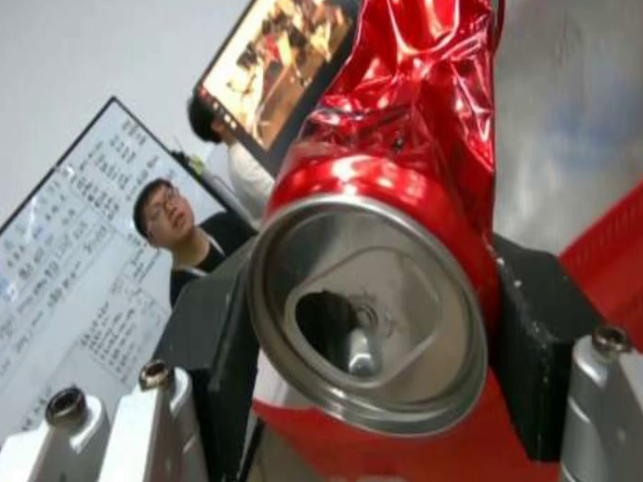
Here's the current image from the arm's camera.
Question: How much further from the camera does the surface at x=54, y=164 appear to be than the surface at x=385, y=409, in m? Reply in plain English.
Answer: With the surface at x=385, y=409 set to zero depth, the surface at x=54, y=164 sits at 2.27 m.

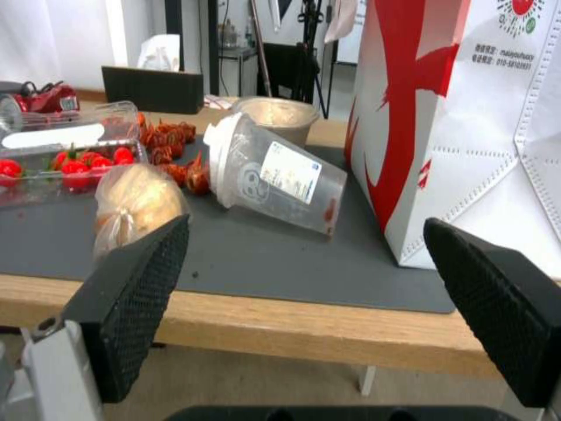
Question: How much further from the camera does the surface at x=272, y=385 appear to be than the surface at x=457, y=83, in m? Reply in plain English.
Answer: With the surface at x=457, y=83 set to zero depth, the surface at x=272, y=385 sits at 0.85 m.

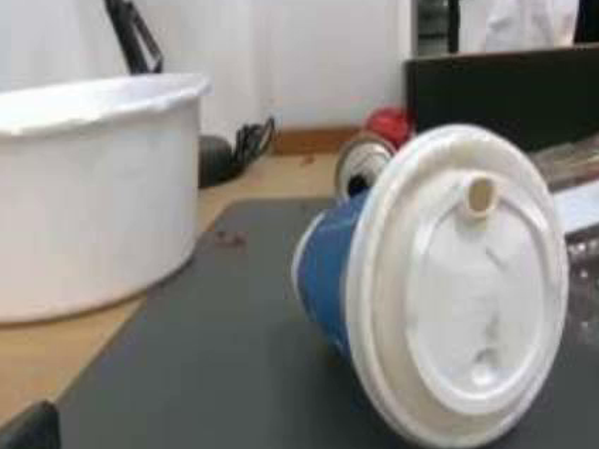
Question: How much further from the camera does the surface at x=575, y=163 appear to be than the paper cup at x=438, y=283, in m? Reply in plain English.
Answer: With the paper cup at x=438, y=283 set to zero depth, the surface at x=575, y=163 sits at 0.22 m.

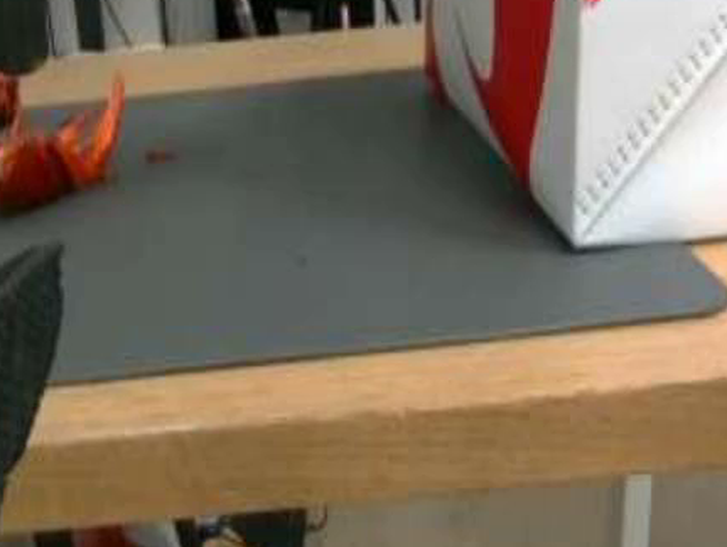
Question: How much further from the camera does the surface at x=252, y=183 appear to be than the surface at x=420, y=210, in m? Reply in plain English.
Answer: With the surface at x=420, y=210 set to zero depth, the surface at x=252, y=183 sits at 0.06 m.

